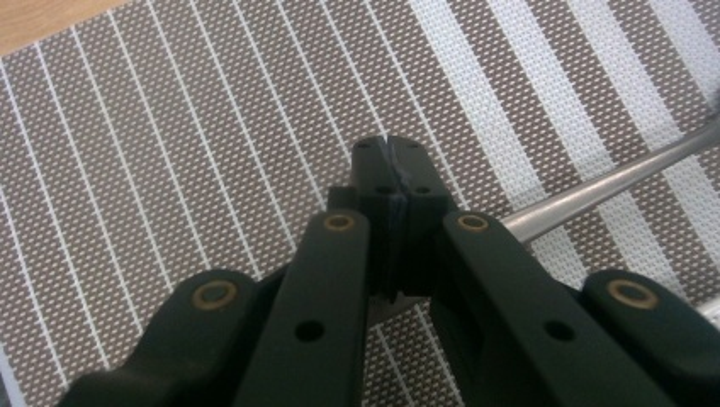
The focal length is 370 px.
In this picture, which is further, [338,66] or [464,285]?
[338,66]

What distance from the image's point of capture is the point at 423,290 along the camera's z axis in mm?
88

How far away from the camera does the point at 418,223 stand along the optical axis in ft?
0.270

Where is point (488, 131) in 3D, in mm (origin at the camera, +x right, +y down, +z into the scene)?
(38, -21, 107)

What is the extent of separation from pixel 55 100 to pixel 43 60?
0.55 inches

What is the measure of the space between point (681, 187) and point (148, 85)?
159 millimetres

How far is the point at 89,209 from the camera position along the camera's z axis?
106 mm

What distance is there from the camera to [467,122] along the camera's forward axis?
0.353 ft

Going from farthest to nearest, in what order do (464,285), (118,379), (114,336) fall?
1. (114,336)
2. (464,285)
3. (118,379)

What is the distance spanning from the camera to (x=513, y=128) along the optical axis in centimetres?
10.7

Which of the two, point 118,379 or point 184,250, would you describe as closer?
point 118,379

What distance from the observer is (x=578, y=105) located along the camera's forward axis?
0.108 m

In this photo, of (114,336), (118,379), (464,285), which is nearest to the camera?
(118,379)

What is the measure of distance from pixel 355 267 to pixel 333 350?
0.018 m

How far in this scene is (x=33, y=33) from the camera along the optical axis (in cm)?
11.4

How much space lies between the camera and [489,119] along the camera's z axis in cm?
10.8

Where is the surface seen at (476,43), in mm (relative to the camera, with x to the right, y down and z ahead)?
(36, -48, 110)

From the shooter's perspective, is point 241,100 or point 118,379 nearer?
point 118,379

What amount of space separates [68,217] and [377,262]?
0.091 m

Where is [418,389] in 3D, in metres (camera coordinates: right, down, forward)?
(0.016, 0.051, 0.099)

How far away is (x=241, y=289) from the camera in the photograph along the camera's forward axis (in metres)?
0.064

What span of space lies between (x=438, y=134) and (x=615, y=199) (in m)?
0.054

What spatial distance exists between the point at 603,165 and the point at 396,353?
80 mm
